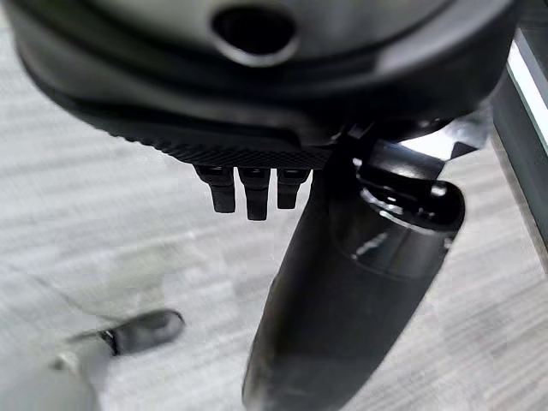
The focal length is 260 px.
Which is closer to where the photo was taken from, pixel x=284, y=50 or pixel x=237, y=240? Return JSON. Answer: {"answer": "pixel x=284, y=50"}
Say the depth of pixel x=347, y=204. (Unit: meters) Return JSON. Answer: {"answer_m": 0.076}
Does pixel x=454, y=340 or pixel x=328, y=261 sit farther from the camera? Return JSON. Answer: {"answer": "pixel x=454, y=340"}
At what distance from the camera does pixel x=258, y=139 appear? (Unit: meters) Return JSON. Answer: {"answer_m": 0.068}
